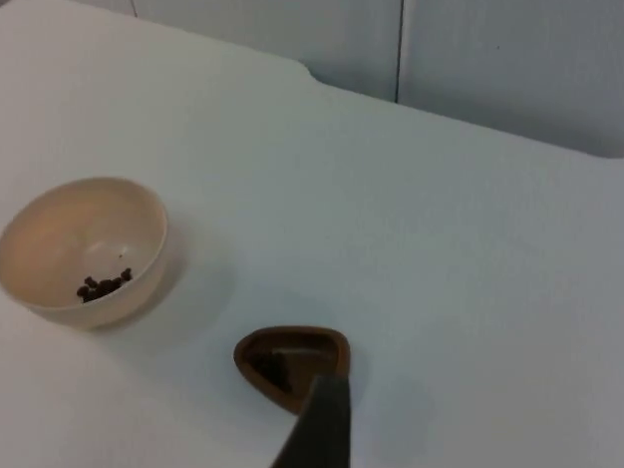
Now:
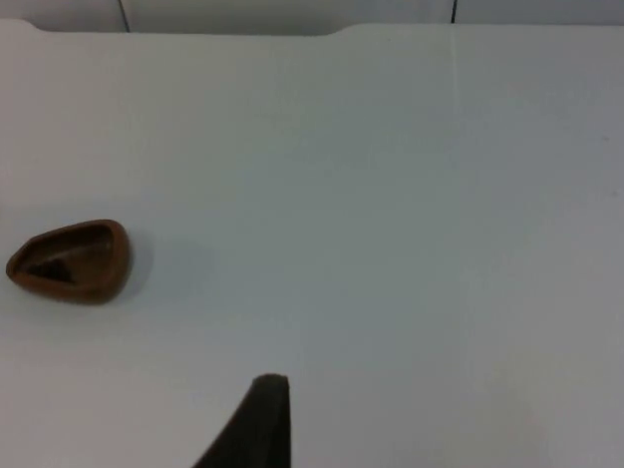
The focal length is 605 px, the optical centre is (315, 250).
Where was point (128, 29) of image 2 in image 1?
[396, 98]
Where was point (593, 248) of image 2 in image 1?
out of view
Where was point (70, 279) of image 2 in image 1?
[285, 380]
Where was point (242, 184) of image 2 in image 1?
[477, 323]
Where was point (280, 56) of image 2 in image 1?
[551, 173]
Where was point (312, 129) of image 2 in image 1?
[570, 277]
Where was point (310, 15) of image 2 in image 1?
[597, 131]
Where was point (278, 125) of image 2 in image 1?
[532, 260]
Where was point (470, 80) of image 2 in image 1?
out of view
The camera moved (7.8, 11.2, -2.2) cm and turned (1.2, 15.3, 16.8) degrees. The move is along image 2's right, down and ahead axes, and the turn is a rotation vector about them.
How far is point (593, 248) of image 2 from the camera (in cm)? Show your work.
In image 1: out of view, so can't triangulate
Depth by eye ≈ 49.1 cm
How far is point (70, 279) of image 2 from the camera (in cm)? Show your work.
In image 1: (285, 380)
Lens distortion: small
Without the rotation = (285, 380) rotated by (-1.2, -15.3, -16.8) degrees = (163, 427)
Shift in y = 427 − 279 = 148 px
Pixels from centre = 427 − 250 = 177 px
Depth = (focal length × move down − pixels from centre × move ahead) / shift = (605 × 11.2 − 177 × (-2.2)) / 148 = (6776 − (-389.4)) / 148 = 7165.4 / 148 = 48.4 cm
